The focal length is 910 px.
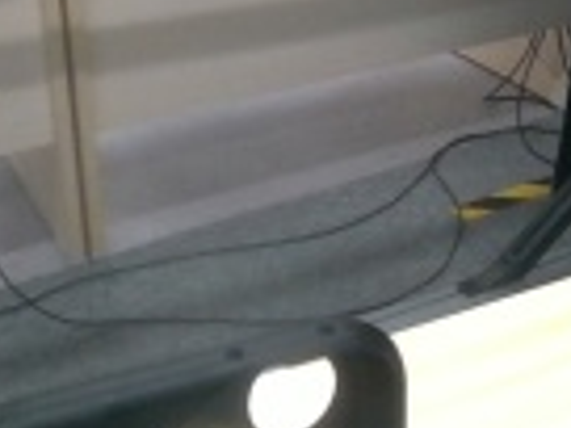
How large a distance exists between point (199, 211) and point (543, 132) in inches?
34.30

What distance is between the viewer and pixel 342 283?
165.0cm

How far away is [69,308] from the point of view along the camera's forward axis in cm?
155.0

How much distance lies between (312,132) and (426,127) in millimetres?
268

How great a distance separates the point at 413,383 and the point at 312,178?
1526 millimetres

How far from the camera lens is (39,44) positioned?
137.1cm

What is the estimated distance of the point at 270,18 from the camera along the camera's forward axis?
5.166 feet

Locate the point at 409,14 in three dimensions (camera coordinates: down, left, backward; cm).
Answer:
(-38.3, -23.5, -173.2)

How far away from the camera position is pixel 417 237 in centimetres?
177.8

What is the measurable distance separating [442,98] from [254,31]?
0.820 m

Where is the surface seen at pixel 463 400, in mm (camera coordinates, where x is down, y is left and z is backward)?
(80, -76, -405)

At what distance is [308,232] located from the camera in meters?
1.766

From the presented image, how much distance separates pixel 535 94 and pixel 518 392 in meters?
1.953

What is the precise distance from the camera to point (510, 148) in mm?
2075

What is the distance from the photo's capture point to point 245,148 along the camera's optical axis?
6.602 feet

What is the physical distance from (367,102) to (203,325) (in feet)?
2.938

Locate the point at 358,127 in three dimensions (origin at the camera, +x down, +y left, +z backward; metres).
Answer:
(-0.203, -0.168, -2.122)

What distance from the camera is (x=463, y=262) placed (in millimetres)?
1717
